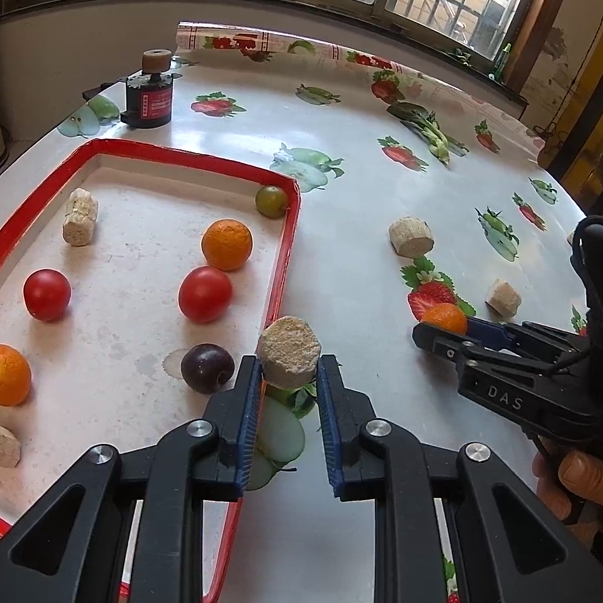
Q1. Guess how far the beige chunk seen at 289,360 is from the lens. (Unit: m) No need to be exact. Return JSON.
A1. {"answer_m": 0.12}

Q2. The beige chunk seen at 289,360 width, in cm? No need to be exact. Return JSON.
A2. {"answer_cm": 2}

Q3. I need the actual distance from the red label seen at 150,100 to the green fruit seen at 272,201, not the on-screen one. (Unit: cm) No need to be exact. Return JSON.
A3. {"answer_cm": 20}

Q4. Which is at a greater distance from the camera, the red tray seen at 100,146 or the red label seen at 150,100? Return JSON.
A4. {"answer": "red label"}

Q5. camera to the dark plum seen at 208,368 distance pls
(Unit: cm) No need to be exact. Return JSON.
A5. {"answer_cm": 16}

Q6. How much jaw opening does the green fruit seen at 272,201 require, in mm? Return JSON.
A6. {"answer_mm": 27}

